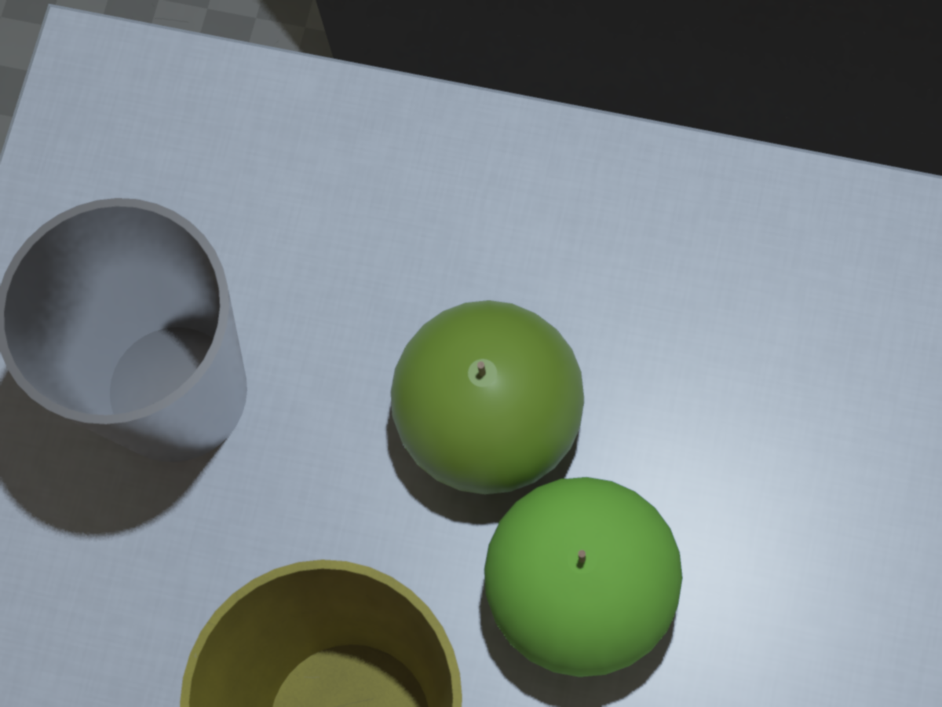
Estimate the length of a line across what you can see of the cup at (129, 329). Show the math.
Physical size ≈ 7.7 cm
Opposite edges: (83, 426), (184, 218)
Size in pixels = √((184 - 83)² + (426 - 218)²) = 231 px
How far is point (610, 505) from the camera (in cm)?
68.4
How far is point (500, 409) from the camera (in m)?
0.691
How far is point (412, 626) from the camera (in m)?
0.676
